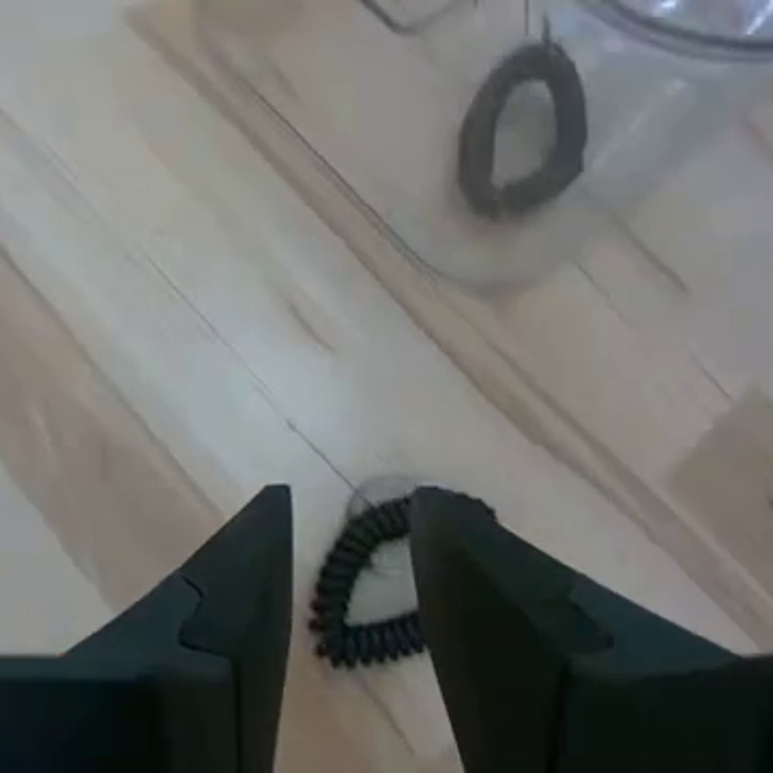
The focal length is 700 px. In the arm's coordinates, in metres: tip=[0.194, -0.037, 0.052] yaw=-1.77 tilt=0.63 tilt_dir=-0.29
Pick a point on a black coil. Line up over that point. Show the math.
Black coil: at (372, 585)
Spot straight below the gripper: (311, 537)
Error right in the image ~ 0.015 m
Error up in the image ~ -0.011 m
Image right, in the arm's axes = (cos(yaw), sin(yaw)) = (cos(-1.77), sin(-1.77)) = (-0.198, -0.980)
Image up, in the arm's axes = (-sin(yaw), cos(yaw)) = (0.980, -0.198)
Move = error right * image right + error up * image up = 0.015 * (-0.198, -0.980) + (-0.011) * (0.980, -0.198) = (-0.014, -0.013) m
Target = tip + move = (0.194, -0.037) + (-0.014, -0.013) = (0.180, -0.050) m
Length of the move = sqrt((-0.014)**2 + (-0.013)**2) = 0.019 m
Lined up before moving (within 0.02 m)? 0.019 < 0.02, so yes
